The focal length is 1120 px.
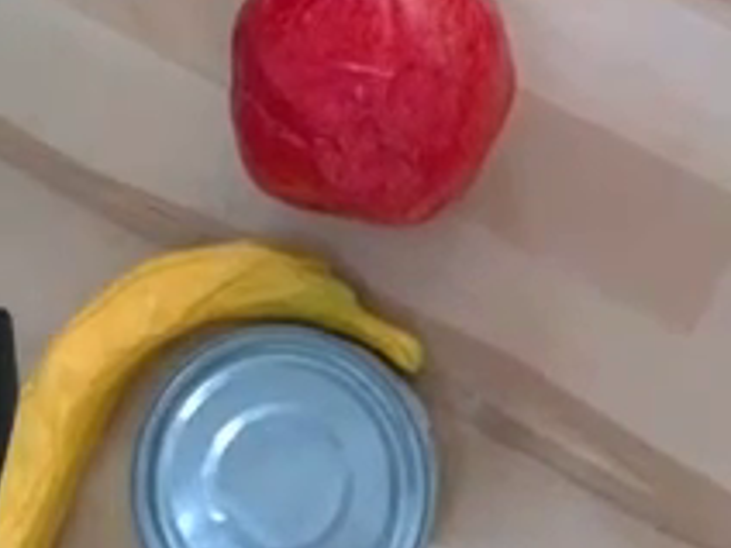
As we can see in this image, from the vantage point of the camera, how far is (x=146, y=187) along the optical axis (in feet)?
1.19

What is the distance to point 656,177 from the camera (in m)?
0.33

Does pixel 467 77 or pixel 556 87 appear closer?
pixel 467 77

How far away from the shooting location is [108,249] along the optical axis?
363mm

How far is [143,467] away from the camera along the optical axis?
0.32 metres

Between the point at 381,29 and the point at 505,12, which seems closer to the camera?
the point at 381,29

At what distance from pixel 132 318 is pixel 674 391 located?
15.6cm

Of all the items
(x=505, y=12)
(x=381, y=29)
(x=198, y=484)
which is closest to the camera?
(x=381, y=29)

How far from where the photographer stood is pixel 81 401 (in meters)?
0.32

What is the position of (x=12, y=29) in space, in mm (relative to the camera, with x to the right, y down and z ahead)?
(-122, -84, 378)

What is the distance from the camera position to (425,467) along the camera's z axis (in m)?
0.31

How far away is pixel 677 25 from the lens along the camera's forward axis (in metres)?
0.34

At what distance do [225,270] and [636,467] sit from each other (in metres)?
0.13

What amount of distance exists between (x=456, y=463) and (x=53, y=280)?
0.14 m

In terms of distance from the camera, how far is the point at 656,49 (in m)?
0.34

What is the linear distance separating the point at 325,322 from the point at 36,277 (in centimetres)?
10.4

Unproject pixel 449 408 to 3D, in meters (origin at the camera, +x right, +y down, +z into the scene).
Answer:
(0.025, 0.039, 0.338)

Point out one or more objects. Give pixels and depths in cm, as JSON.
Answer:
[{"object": "red fruit", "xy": [377, 80], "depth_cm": 27.5}, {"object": "silver can", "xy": [281, 484], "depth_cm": 31.5}, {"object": "banana", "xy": [60, 467], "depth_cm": 32.8}]
